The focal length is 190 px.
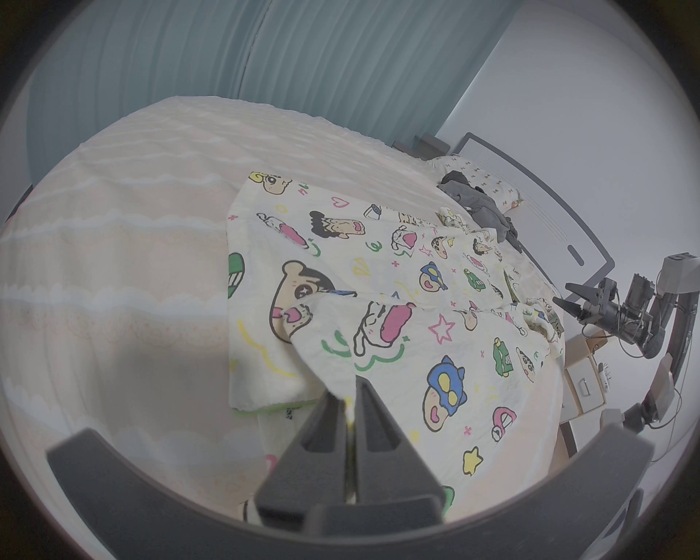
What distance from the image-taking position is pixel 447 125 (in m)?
1.364

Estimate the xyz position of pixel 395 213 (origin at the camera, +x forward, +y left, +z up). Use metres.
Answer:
(0.275, -0.072, 0.101)

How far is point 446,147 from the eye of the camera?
136.9cm

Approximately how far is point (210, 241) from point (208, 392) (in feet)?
0.348

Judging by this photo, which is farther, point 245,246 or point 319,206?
point 319,206

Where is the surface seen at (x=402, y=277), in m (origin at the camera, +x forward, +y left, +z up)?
(0.185, -0.053, 0.002)

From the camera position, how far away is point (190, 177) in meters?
0.155

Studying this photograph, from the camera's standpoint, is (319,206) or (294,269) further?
(319,206)

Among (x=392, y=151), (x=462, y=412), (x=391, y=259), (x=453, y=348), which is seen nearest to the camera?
(x=462, y=412)

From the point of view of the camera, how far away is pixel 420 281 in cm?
19.7

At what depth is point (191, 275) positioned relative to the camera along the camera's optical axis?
0.333ft

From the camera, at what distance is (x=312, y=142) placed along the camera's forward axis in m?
0.400

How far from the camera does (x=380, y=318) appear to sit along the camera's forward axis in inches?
4.64

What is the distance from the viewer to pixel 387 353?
0.350 feet

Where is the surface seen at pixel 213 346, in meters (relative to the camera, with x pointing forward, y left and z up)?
(0.085, 0.072, -0.035)

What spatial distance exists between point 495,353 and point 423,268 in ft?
0.403

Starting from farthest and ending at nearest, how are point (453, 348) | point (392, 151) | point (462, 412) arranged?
point (392, 151) → point (453, 348) → point (462, 412)

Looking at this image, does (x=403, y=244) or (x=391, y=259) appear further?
(x=403, y=244)

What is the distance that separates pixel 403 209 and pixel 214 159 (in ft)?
1.016

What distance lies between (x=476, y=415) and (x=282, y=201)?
0.850 ft

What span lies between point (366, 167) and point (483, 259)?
13.62 inches

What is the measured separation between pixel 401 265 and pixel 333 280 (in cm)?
10.1

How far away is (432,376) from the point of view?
0.355ft
